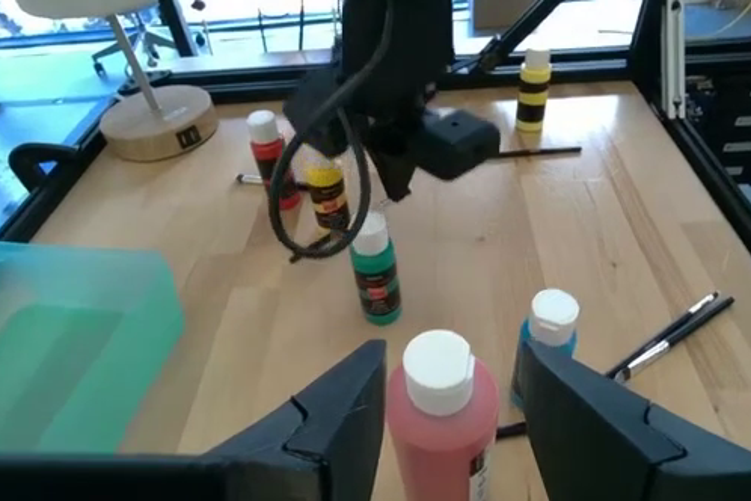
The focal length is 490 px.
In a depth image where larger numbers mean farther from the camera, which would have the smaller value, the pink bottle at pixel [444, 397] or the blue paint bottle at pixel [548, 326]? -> the pink bottle
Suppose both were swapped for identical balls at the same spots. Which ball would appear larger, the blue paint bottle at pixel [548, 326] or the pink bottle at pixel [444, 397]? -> the pink bottle
